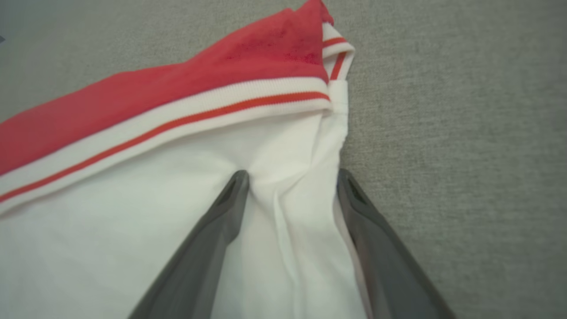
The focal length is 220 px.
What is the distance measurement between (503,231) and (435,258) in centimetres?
2.4

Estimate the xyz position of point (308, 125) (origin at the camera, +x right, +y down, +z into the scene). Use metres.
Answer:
(0.012, -0.015, 0.102)

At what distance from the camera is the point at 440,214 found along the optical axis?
77mm

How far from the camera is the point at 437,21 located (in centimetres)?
11.3

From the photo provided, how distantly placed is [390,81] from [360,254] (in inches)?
3.11

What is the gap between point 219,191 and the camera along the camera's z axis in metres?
0.10

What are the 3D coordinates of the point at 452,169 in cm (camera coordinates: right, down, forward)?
(6.4, 0.4, 8.2)

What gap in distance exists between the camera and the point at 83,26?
9.59 inches

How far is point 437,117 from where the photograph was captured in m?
0.09

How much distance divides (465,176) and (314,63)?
0.08m

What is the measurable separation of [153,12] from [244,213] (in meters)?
0.22

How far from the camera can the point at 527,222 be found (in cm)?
7.0

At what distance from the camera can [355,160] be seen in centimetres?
9.2

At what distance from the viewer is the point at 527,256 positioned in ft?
0.22

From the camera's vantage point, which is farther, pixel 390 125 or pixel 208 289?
pixel 390 125

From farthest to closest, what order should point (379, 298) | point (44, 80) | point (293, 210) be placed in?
point (44, 80) → point (293, 210) → point (379, 298)

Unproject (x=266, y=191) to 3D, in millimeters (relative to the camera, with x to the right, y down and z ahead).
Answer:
(-8, 15, 96)

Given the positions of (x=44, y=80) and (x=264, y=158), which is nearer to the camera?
(x=264, y=158)

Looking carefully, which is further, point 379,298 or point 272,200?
point 272,200

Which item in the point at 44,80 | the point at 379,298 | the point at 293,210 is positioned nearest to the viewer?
the point at 379,298

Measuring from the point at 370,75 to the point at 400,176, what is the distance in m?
0.05

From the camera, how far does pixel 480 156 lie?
8.1cm
